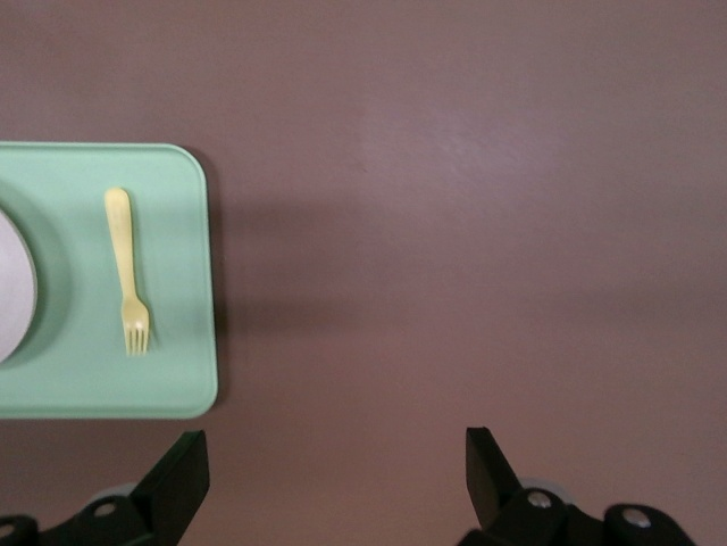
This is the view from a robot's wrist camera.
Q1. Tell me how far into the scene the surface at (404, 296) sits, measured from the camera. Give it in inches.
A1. 17.0 inches

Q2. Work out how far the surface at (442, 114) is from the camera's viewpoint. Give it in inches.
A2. 15.6 inches

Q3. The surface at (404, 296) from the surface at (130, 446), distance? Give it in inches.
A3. 12.9 inches

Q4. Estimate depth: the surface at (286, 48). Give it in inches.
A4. 15.1 inches

